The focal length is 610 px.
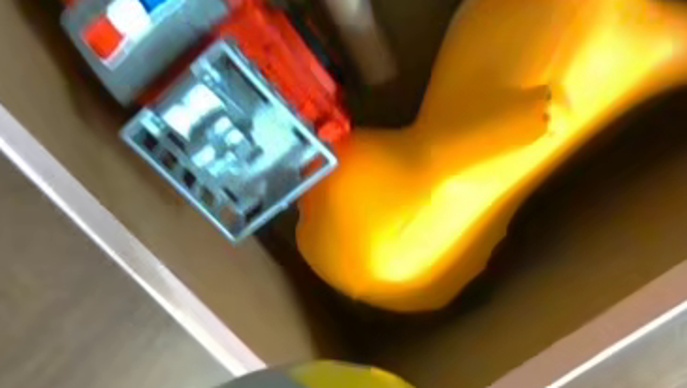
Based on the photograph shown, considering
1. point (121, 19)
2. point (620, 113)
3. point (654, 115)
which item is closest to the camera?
point (121, 19)

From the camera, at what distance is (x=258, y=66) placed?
0.183 metres

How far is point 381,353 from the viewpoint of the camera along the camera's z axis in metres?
0.238

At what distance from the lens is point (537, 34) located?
182 mm

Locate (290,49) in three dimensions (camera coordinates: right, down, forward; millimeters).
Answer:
(-16, -43, 189)

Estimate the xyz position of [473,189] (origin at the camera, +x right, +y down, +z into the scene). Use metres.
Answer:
(0.039, -0.001, 0.187)

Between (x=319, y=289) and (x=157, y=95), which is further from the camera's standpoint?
(x=319, y=289)

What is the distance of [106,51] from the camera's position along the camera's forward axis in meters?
0.169

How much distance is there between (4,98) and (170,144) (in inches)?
1.70

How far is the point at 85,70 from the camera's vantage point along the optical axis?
0.628ft

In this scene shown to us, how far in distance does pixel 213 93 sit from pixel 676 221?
136 millimetres

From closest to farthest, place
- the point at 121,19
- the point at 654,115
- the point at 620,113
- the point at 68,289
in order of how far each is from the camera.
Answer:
the point at 121,19 → the point at 620,113 → the point at 654,115 → the point at 68,289

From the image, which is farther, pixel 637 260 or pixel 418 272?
pixel 418 272

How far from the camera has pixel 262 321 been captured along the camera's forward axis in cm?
19.2

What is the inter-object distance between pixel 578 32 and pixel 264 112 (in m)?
0.091

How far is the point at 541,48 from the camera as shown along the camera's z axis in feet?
0.594

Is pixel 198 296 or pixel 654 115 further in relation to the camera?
pixel 654 115

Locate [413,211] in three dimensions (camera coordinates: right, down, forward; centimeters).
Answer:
(2.1, 0.6, 18.9)

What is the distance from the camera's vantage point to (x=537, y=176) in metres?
0.189

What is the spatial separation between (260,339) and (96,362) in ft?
0.463

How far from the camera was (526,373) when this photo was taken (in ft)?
0.551

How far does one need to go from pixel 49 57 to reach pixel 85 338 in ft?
0.492

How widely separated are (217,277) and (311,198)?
39 mm
